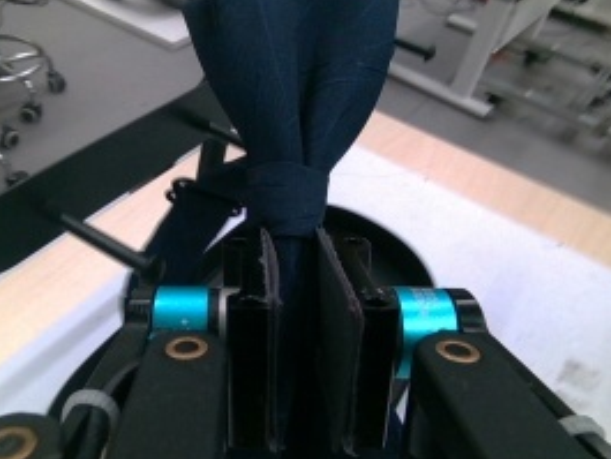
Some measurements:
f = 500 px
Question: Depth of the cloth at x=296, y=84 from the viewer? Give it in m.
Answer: 0.092 m

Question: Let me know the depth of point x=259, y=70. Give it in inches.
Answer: 3.5 in

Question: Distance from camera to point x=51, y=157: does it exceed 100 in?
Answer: no

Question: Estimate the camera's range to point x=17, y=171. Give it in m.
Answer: 1.257 m

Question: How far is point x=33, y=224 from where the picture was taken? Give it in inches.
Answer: 5.1 in

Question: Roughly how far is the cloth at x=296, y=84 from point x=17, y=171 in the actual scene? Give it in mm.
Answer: 1401 mm

